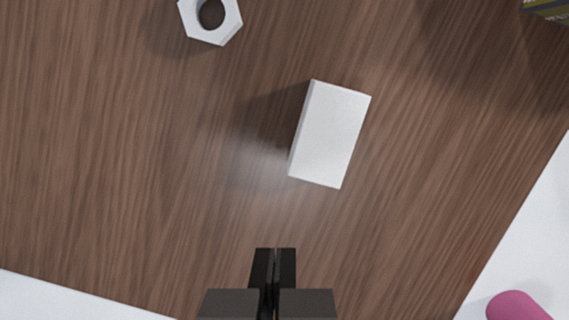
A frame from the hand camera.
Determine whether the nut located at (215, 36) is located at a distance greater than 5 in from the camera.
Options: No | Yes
Yes
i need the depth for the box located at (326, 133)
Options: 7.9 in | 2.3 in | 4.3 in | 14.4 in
7.9 in
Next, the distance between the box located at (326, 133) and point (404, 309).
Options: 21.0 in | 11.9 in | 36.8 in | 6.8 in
6.8 in
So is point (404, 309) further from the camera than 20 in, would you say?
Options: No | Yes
No
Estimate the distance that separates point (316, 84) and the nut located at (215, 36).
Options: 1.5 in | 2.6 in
2.6 in
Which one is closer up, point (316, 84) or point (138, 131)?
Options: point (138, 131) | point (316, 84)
point (316, 84)
